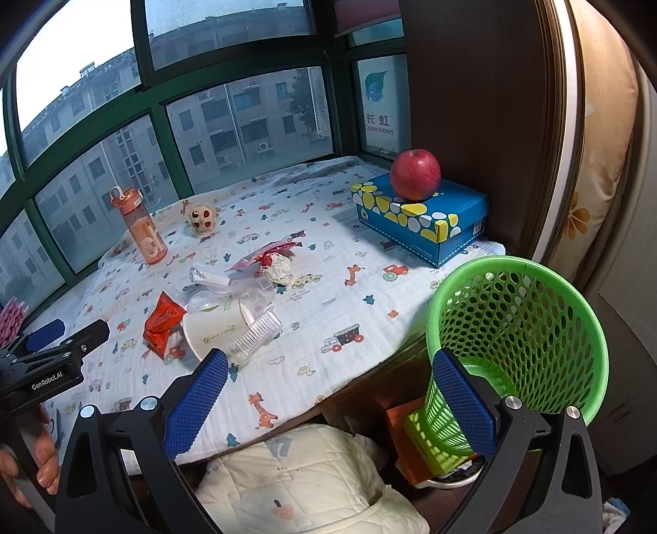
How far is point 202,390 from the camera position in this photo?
85 millimetres

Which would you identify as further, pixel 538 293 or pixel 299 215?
pixel 299 215

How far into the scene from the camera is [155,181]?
65.2cm

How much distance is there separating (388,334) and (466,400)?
0.234 m

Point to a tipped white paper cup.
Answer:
[214,329]

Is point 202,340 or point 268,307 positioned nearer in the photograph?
point 202,340

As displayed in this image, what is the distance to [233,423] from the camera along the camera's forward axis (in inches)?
9.69

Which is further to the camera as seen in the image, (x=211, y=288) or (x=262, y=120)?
(x=262, y=120)

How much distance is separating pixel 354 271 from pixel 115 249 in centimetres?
84.3

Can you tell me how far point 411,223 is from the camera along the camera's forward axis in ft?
1.215

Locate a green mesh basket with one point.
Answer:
(518, 333)

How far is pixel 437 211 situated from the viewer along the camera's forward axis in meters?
0.348

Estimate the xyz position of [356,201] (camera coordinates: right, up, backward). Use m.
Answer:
(0.056, 0.155, -0.481)

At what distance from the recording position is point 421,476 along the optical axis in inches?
14.23

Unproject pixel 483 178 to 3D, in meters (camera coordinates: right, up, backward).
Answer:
(0.278, 0.182, -0.362)

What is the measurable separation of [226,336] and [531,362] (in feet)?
1.587

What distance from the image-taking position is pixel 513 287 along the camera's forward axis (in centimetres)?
31.7

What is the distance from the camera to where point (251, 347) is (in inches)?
11.52

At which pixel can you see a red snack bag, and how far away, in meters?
(162, 323), 0.342 meters

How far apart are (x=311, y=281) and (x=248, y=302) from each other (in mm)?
110

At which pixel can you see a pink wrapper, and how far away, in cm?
(267, 250), 41.4 cm
